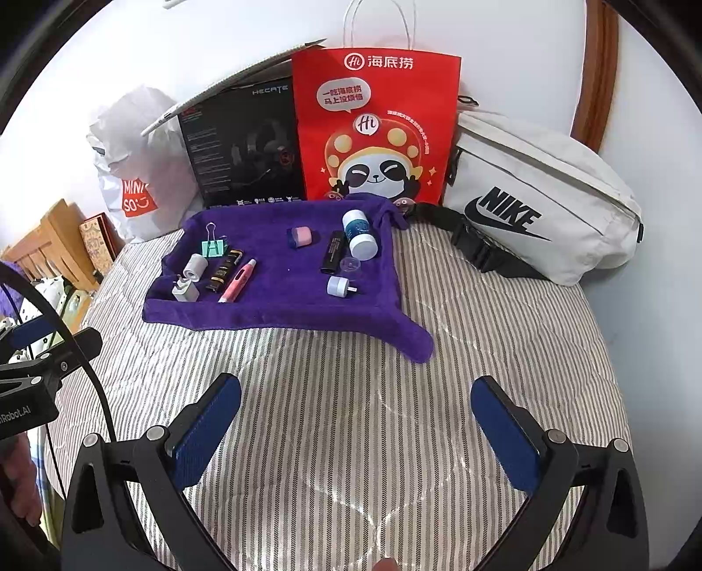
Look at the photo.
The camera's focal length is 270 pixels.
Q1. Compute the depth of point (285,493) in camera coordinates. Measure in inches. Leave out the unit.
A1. 7.5

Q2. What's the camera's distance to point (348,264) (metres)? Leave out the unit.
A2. 0.335

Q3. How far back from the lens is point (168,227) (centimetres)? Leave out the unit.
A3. 42.2

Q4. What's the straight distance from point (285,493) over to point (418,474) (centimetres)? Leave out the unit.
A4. 12.1

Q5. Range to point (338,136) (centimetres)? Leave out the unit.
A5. 34.1

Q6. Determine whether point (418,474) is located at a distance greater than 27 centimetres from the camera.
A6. no

